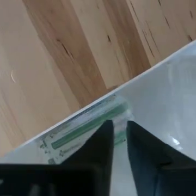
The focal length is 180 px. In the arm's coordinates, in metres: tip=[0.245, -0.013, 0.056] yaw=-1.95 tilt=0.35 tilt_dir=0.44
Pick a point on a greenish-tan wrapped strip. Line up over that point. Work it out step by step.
Greenish-tan wrapped strip: pixel (86, 128)
Where the gripper would land: (132, 114)
Gap right in the picture ≈ -0.046 m
Gap up in the picture ≈ -0.016 m
Picture right, in the arm's axes = (cos(yaw), sin(yaw)) = (cos(-1.95), sin(-1.95)) = (-0.370, -0.929)
Picture up, in the arm's axes = (-sin(yaw), cos(yaw)) = (0.929, -0.370)
Move = gap right * picture right + gap up * picture up = -0.046 * (-0.370, -0.929) + (-0.016) * (0.929, -0.370) = (0.002, 0.049) m
New position = tip + move = (0.245, -0.013) + (0.002, 0.049) = (0.247, 0.036) m
Length of the move = sqrt(0.002^2 + 0.049^2) = 0.049 m
Lined up already (within 0.02 m)? 0.049 >= 0.02, so no
